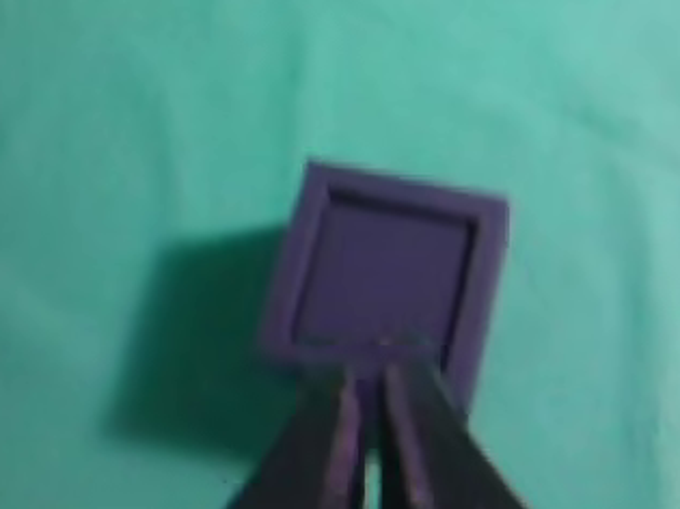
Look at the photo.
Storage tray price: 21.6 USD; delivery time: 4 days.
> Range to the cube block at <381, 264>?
406 mm.
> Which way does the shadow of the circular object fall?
The object is square rather than circular, and its shadow falls to the left.
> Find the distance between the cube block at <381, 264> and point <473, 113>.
126 mm.
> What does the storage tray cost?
The storage tray costs 21.6 USD.
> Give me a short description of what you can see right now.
A dark purple object with a raised rim and a sunken middle sits on green fabric, casting a shadow to its left. My dark gripper fingers reach in from the bottom of the view. The picture is rather blurry.
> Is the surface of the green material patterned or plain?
Plain
